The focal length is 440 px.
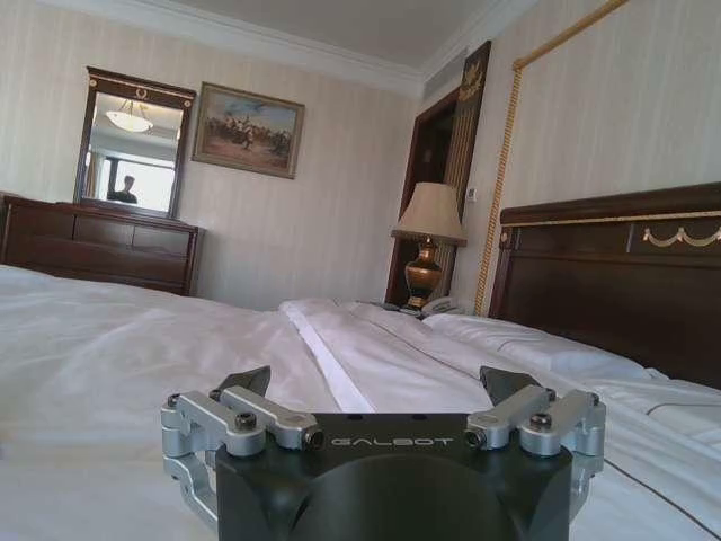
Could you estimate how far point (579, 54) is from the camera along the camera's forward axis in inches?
71.14

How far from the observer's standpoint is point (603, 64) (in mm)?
1666

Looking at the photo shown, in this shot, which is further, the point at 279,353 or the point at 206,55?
the point at 206,55

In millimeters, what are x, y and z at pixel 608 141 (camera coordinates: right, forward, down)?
(914, 1580, -480)

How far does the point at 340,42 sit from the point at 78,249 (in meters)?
2.408

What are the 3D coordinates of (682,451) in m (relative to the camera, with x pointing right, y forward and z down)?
(0.368, 0.493, 0.200)

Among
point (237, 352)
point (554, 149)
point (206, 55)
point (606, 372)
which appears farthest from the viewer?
point (206, 55)

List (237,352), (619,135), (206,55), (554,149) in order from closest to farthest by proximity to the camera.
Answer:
(237,352)
(619,135)
(554,149)
(206,55)

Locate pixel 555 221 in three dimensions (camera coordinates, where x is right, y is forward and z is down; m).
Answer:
(0.776, 1.703, -0.205)

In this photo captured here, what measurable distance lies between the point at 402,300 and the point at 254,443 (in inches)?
142.13

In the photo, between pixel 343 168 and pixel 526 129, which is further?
pixel 343 168

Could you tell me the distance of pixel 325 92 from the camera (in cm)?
354.5

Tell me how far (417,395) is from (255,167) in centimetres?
314.3

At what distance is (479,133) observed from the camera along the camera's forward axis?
2.577 metres

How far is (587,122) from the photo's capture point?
5.580ft

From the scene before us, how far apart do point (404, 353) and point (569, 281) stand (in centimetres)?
106.1

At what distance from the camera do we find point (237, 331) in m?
1.052

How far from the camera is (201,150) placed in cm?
334.9

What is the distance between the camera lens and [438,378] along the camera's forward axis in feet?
2.183

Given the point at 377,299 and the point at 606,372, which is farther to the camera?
the point at 377,299

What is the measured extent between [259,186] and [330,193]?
0.570 metres

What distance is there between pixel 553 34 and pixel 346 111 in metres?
1.890

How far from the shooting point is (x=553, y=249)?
172.0cm
